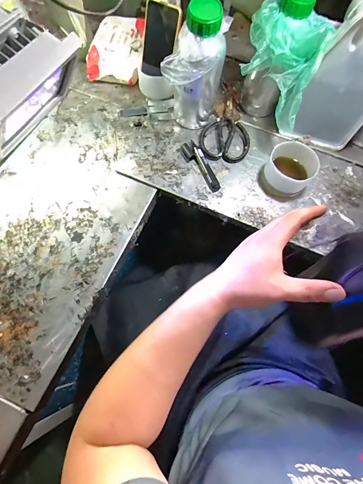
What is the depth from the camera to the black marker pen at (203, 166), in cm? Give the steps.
Edge pixels: (191, 141), (217, 191)
Real size across the view ~ 11.5 cm
Size in the image = sqrt((217 - 191)**2 + (191 - 141)**2) = 56 px
Focal length ~ 270 px
Distance = focal length * real size / size in the image = 270 * 11.5 / 56 = 55.4 cm
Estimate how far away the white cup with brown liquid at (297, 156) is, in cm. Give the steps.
Edge pixels: (303, 143), (277, 192)
Real size across the view ~ 10.7 cm
Size in the image = sqrt((303 - 277)**2 + (192 - 143)**2) = 55 px
Distance = focal length * real size / size in the image = 270 * 10.7 / 55 = 52.5 cm
